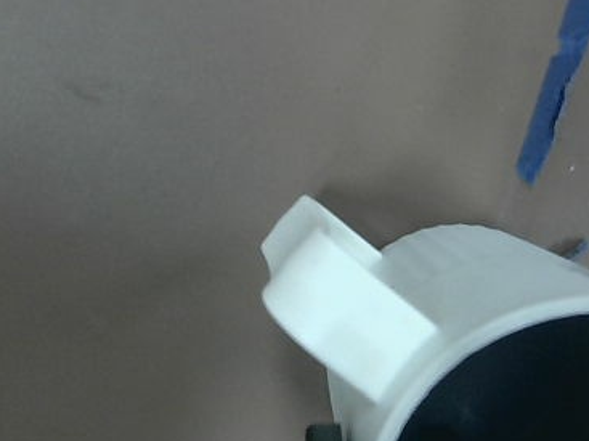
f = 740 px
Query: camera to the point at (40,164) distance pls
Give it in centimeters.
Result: 20.8 centimeters.
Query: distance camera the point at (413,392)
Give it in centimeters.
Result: 12.4 centimeters.
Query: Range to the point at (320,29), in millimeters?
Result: 208 millimeters.
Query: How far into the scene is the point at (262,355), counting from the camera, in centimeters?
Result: 22.2 centimeters.
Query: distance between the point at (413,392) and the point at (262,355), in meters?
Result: 0.103 meters.
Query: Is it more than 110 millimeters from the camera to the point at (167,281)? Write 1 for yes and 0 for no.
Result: 1
